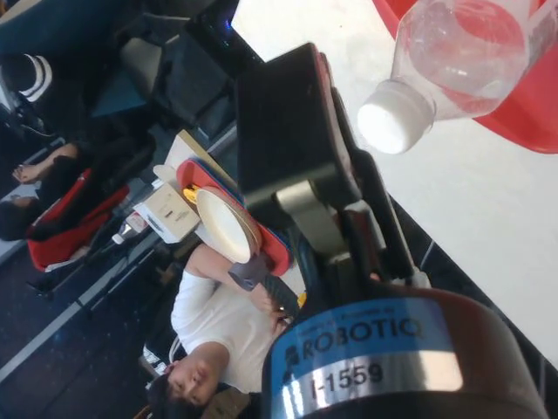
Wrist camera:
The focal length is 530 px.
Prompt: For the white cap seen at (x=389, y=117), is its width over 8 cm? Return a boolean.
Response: false

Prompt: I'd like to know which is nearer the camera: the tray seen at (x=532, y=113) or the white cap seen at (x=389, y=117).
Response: The white cap, by the look of it.

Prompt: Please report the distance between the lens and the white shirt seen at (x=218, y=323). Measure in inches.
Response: The camera is 76.7 in from the white shirt seen at (x=218, y=323).

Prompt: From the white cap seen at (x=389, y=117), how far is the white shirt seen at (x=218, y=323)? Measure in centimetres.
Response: Around 177.7 cm.

